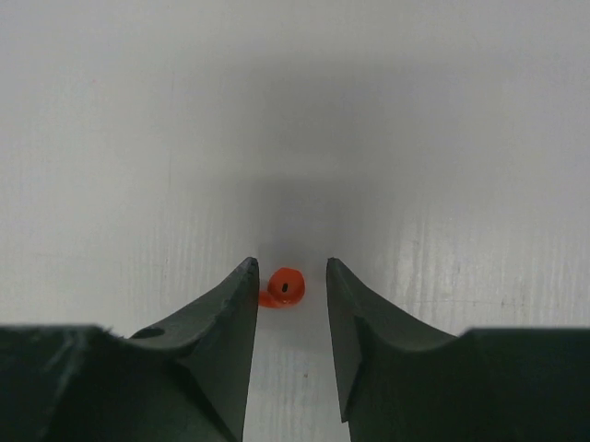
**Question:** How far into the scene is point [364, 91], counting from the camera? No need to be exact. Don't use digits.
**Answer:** Six inches

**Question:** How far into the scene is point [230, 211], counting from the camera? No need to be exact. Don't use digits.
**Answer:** Six inches

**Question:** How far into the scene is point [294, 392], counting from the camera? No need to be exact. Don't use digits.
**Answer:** Six inches

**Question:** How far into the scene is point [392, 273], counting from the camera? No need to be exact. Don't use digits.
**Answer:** Six inches

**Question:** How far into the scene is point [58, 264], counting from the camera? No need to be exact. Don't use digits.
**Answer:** Seven inches

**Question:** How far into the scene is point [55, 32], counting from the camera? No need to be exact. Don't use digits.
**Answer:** Seven inches

